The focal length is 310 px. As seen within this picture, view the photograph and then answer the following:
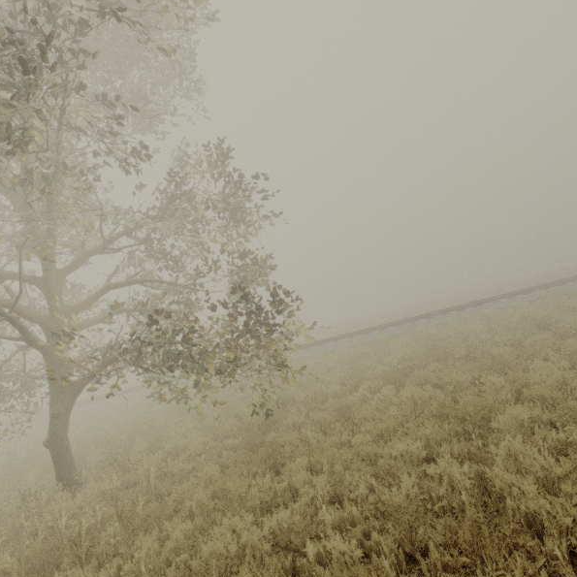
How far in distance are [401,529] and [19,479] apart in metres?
12.2

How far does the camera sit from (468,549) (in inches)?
122

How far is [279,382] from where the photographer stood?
14150 mm

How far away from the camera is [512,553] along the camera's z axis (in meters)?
3.13

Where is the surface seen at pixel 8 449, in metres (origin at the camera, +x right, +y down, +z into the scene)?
(-12.94, 7.45, 14.50)

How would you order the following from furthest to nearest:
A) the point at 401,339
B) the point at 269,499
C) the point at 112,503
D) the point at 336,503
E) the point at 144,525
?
the point at 401,339 → the point at 112,503 → the point at 144,525 → the point at 269,499 → the point at 336,503

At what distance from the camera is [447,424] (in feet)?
20.1

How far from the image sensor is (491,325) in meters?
14.6

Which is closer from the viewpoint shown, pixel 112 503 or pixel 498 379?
pixel 112 503

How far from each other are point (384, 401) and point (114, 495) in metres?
6.77

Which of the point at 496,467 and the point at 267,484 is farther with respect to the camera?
the point at 267,484

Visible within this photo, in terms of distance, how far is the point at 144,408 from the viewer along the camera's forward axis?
1686 cm

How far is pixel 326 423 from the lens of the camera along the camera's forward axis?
770cm

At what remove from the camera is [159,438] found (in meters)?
9.53

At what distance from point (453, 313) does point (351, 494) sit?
60.6 ft

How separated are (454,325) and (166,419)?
15426mm

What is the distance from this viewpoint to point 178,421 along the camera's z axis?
40.3 ft

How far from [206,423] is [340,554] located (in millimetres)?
8048

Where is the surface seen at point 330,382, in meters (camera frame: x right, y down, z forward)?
(1.63, 3.69, 12.13)

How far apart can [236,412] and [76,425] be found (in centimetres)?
1023

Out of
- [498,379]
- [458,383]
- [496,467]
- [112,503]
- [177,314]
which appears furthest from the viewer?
[177,314]

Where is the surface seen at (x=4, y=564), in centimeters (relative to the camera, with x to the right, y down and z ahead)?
(-433, 422, 480)

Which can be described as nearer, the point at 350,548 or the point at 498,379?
the point at 350,548
